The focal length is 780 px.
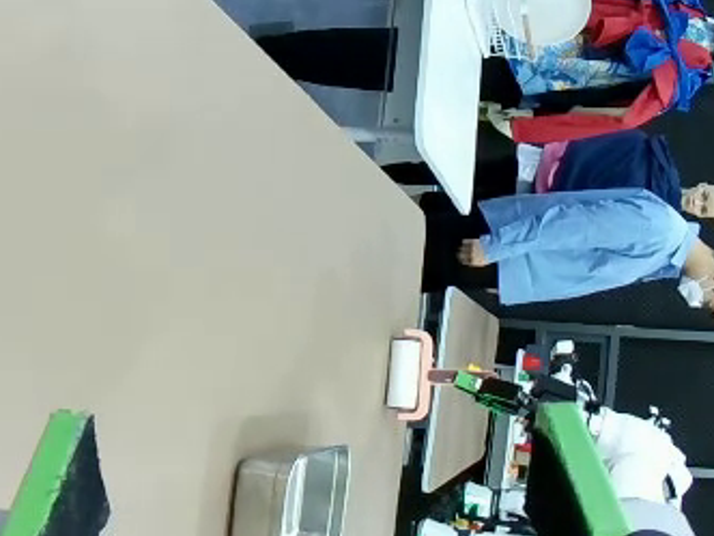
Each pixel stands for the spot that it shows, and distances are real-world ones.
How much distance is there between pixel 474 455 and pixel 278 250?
228.8cm

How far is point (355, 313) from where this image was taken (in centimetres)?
99.0

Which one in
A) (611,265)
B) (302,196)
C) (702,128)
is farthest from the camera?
(702,128)

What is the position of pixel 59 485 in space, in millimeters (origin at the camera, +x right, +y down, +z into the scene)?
(-46, 35, 114)

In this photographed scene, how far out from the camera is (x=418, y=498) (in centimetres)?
212.5

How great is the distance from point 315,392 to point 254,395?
0.158 meters

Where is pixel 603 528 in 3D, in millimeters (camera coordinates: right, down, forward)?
(38, 41, 113)

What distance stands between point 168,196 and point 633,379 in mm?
4304

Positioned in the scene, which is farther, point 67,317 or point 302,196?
point 302,196

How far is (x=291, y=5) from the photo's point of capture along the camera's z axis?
2729 mm

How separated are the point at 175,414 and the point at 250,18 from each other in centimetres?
209.9

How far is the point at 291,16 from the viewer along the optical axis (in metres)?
2.738

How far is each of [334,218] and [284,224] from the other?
0.143 meters

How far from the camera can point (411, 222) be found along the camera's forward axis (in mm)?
1247

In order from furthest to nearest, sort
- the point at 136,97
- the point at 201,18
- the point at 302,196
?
1. the point at 302,196
2. the point at 201,18
3. the point at 136,97

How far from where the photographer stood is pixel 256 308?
70.2 cm

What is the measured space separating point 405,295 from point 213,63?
2.307ft

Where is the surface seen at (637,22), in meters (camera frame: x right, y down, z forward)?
(0.784, -0.662, 1.992)

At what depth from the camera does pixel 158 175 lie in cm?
52.8

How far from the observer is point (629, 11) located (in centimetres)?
200.0

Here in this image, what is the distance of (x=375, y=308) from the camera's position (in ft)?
3.529

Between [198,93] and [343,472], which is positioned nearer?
[198,93]

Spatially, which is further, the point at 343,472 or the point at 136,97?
the point at 343,472
